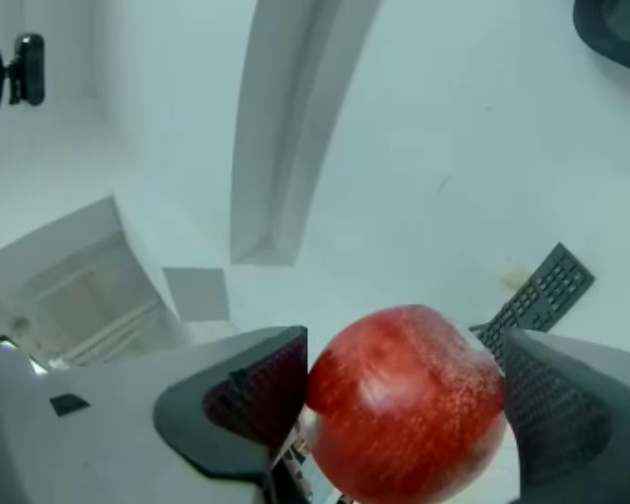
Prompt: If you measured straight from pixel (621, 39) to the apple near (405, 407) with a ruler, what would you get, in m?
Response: approximately 0.476 m

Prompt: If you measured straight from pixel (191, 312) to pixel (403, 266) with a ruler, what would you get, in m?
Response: approximately 0.944 m

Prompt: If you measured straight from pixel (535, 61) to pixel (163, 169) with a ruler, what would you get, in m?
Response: approximately 1.213 m

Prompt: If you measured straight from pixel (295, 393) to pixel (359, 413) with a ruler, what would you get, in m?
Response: approximately 0.025 m

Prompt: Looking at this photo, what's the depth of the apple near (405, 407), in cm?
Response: approximately 7.5 cm

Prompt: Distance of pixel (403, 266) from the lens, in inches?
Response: approximately 27.4 in

